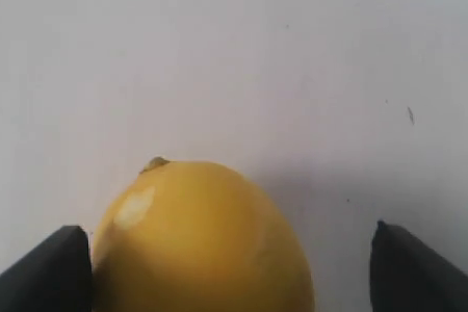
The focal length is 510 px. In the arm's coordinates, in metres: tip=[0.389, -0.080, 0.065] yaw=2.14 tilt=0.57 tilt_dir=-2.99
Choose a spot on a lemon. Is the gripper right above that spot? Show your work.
Lemon: at (207, 288)
Where the gripper would land: (232, 262)
Offset right in the image ~ -0.008 m
Offset up in the image ~ -0.005 m
Image right, in the arm's axes = (cos(yaw), sin(yaw)) = (cos(2.14), sin(2.14)) = (-0.539, 0.842)
Image up, in the arm's axes = (-sin(yaw), cos(yaw)) = (-0.842, -0.539)
Move = offset right * image right + offset up * image up = -0.008 * (-0.539, 0.842) + (-0.005) * (-0.842, -0.539) = (0.009, -0.004) m
Goal = tip + move = (0.389, -0.080) + (0.009, -0.004) = (0.398, -0.084) m
Distance to move = sqrt(0.009**2 + (-0.004)**2) = 0.010 m
Lined up (within 0.02 m)? 0.010 < 0.02, so yes
